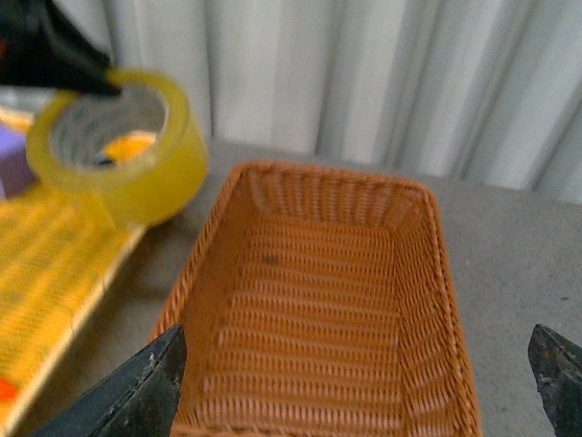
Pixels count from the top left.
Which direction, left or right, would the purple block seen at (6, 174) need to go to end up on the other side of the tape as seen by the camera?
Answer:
right
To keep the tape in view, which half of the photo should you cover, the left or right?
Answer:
right
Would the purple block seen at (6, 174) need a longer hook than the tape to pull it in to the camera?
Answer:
yes
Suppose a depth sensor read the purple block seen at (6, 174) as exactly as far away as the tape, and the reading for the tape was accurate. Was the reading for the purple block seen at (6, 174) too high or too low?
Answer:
too low
